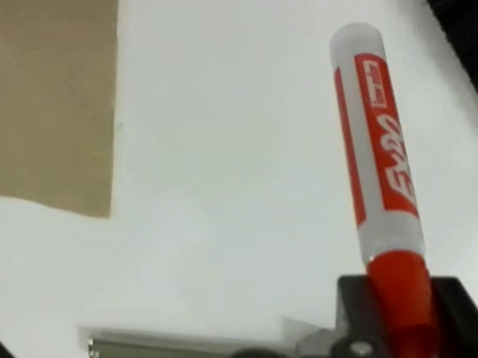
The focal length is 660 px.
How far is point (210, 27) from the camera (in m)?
0.294
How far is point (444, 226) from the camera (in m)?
0.329
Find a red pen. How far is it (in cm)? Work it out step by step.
Position in the image: (390, 233)
Edge pixels: (354, 204), (414, 194)
Apparent size = √((414 − 354)² + (204 − 194)²) = 61 px
True size ≈ 1.7 cm
Depth = focal length × true size / apparent size = 660 × 1.7 / 61 = 18.4 cm
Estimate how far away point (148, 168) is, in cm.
32.8
